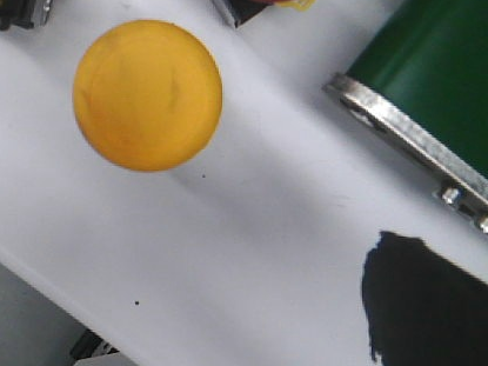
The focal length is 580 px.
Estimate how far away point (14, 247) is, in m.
0.223
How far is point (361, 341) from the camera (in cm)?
23.1
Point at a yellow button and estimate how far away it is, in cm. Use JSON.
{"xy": [148, 91], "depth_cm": 14.3}
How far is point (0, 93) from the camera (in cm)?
21.6
